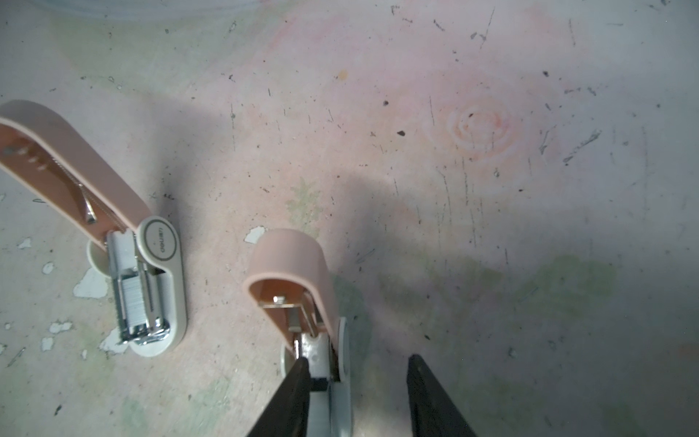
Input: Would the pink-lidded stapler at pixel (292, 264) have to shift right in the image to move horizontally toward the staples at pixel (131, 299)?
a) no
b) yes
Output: a) no
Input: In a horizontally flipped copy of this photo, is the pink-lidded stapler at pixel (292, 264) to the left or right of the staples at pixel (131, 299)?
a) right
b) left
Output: b) left
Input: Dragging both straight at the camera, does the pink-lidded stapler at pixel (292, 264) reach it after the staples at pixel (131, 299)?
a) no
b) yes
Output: a) no
